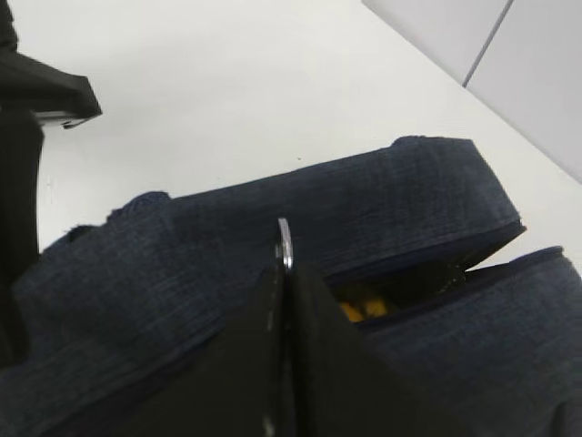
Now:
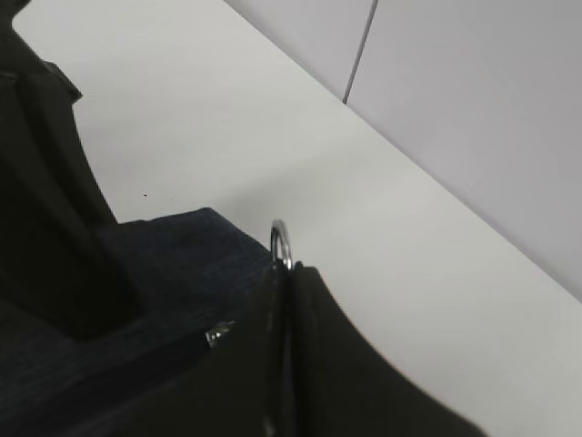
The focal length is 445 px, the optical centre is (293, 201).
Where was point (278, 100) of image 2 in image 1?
[402, 82]
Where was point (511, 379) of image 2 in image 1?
out of view
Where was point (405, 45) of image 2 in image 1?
[541, 34]
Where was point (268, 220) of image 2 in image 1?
hidden
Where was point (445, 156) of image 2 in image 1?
[570, 140]
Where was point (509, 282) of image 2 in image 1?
out of view
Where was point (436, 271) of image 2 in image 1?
[564, 244]
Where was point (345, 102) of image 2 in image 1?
[464, 85]
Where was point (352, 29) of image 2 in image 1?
[483, 17]
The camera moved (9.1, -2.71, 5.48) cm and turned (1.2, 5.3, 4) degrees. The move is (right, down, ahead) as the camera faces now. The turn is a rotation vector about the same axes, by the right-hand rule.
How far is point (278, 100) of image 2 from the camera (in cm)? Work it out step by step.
Match in image 1: (402, 82)
Lens distortion: small
With the camera's turn undone = (402, 82) rotated by (-1.2, -5.3, -4) degrees = (351, 88)
Shift in x = 351 - 278 = 73 px
Pixels from centre = 351 - 293 = 58 px
Depth = (focal length * move right - pixels from centre * move ahead) / shift = (445 * 9.1 - 58 * 5.48) / 73 = (4049.5 - 317.84) / 73 = 3731.66 / 73 = 51.1 cm
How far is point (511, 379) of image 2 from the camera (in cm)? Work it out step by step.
Match in image 1: out of view, so can't triangulate
Depth ≈ 32.3 cm
